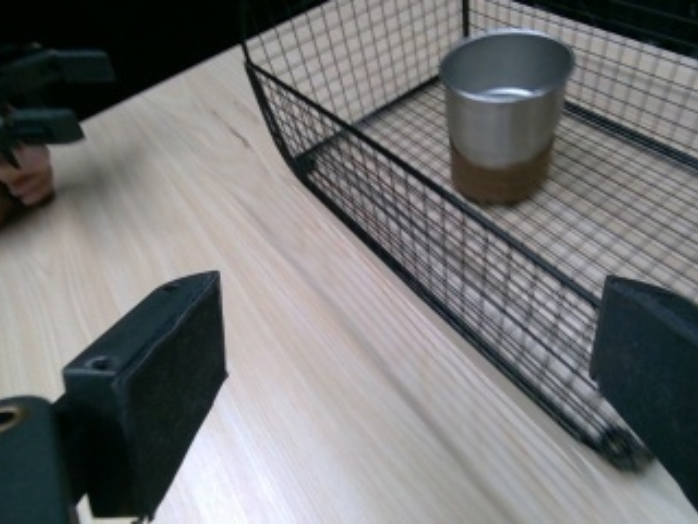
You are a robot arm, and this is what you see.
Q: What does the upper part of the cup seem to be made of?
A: It seems to be made of silvery metal.
Q: Checking: how far is the cup @ <502, 108> from my camera right now? [millimeters]
A: 261 mm
Q: Need depth of point <653, 114> from the camera. [millimeters]
A: 352 mm
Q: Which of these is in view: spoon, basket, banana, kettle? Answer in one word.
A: Basket
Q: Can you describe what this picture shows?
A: A robot gripper's dark jaws are close to a black wire basket on a pale wooden table, with a metal cup with a brown lower band inside the basket.
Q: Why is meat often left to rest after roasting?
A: Resting lets the juices settle so that fewer run out when the meat is cut.
